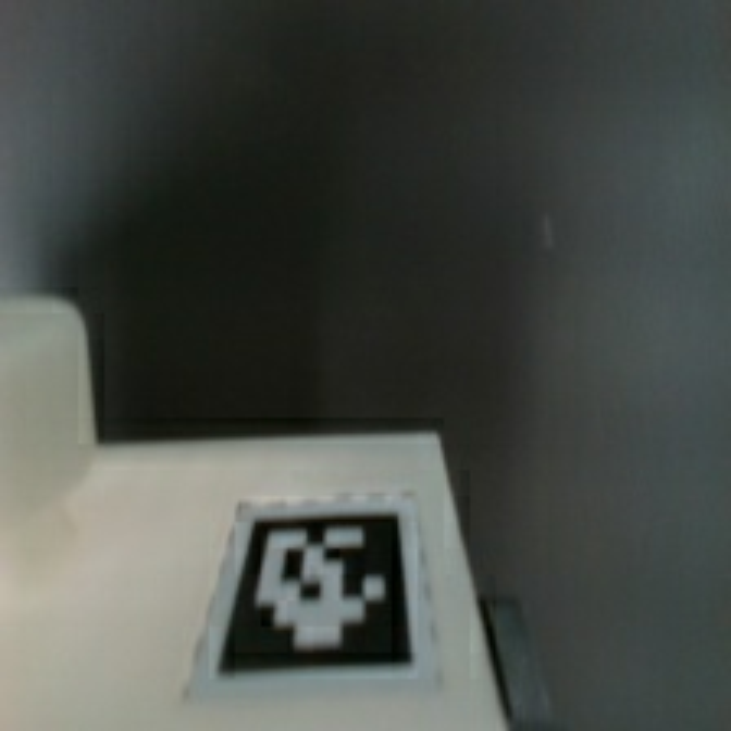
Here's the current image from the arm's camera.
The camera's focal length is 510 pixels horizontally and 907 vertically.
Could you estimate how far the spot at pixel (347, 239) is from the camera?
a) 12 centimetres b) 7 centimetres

a

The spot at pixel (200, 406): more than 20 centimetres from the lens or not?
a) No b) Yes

a

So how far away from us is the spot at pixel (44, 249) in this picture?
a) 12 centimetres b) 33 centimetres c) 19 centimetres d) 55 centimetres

a

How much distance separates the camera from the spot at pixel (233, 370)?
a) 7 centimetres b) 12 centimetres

b

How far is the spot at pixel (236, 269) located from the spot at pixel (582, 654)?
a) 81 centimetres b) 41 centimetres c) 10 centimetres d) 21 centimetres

c

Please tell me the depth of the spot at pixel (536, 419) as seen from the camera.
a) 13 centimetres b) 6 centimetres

a

